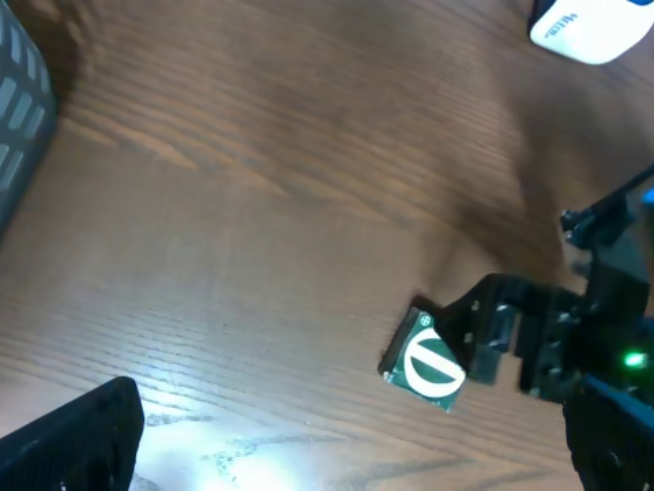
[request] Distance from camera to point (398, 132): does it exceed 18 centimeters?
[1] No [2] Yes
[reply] 2
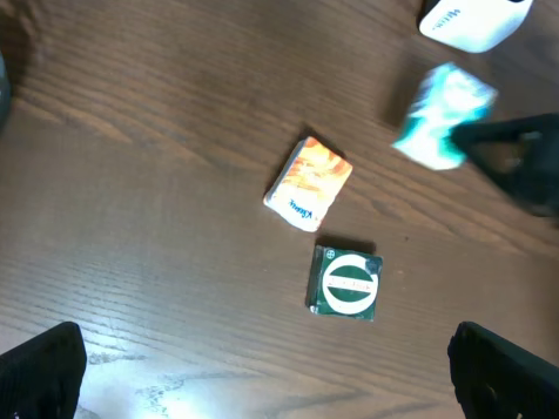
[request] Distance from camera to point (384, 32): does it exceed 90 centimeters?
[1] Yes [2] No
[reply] 2
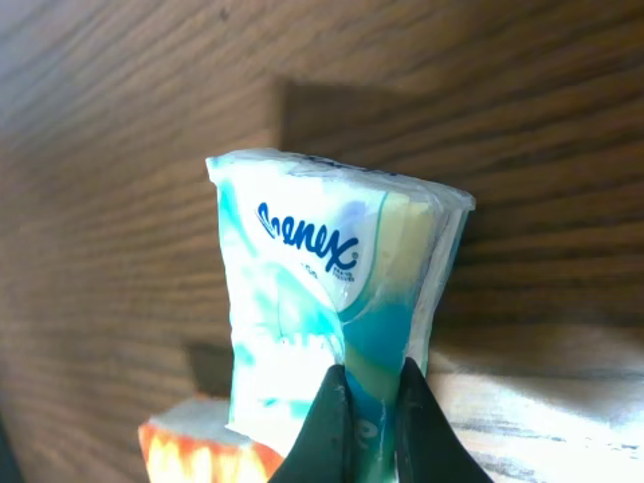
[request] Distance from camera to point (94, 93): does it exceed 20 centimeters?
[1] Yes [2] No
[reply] 2
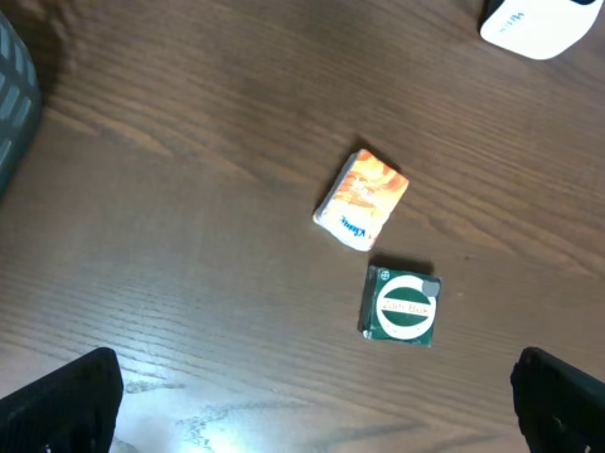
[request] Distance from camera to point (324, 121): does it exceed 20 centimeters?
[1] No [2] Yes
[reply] 2
